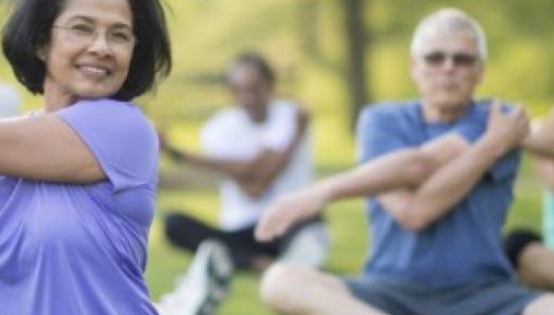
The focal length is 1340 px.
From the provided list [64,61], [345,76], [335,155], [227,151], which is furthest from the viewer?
[345,76]

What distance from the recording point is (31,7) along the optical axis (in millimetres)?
3897

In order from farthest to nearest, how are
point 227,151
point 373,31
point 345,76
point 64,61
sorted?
point 373,31 → point 345,76 → point 227,151 → point 64,61

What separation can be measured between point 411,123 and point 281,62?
28.2 meters

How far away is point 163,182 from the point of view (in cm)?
1828

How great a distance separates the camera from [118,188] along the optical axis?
379cm

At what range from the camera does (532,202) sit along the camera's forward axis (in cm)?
1509

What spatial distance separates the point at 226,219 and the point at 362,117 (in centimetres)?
437

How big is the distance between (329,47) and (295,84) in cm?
343

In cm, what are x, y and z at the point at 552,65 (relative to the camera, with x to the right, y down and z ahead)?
(610, -205, 2995)

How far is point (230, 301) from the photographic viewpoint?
913cm

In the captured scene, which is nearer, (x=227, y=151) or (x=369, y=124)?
(x=369, y=124)

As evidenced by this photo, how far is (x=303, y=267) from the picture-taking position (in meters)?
6.60

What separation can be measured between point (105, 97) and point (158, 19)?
30 centimetres

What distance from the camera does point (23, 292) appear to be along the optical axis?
370 centimetres

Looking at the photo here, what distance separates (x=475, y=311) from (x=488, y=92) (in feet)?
78.3

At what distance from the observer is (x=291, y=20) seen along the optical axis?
1483 inches

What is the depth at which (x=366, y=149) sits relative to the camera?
6.52 meters

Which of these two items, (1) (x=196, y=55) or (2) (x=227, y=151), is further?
(1) (x=196, y=55)

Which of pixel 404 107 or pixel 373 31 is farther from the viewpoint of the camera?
pixel 373 31

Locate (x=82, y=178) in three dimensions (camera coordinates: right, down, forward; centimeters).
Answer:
(-55, 6, 375)

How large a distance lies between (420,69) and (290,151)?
430 centimetres

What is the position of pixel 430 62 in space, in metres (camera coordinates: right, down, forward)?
(0.72, -0.45, 6.34)
